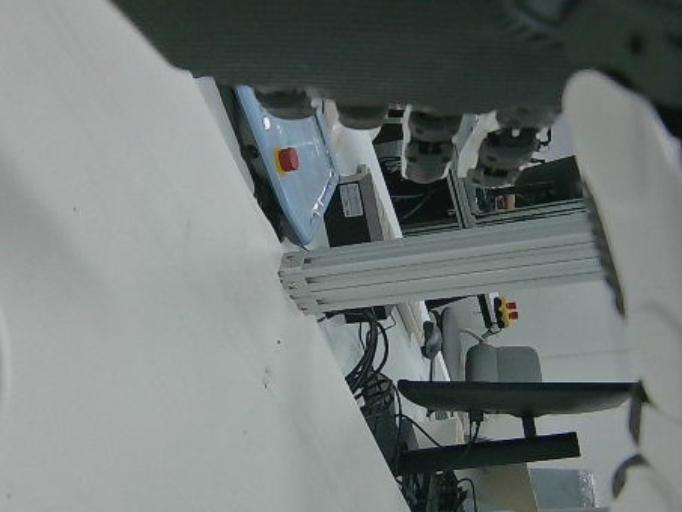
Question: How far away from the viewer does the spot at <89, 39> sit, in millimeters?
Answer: The camera sees the spot at <89, 39> at a depth of 460 mm.

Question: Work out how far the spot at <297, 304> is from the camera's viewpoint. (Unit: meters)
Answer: The range from the camera to the spot at <297, 304> is 0.74 m.

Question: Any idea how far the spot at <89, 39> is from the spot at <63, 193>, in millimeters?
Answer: A straight line from the spot at <89, 39> to the spot at <63, 193> would be 112 mm long.

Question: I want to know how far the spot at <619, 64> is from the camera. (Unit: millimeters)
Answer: The depth of the spot at <619, 64> is 81 mm.

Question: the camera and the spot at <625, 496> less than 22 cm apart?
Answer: Yes

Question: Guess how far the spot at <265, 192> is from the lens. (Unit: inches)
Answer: Relative to the camera, the spot at <265, 192> sits at a depth of 29 in.

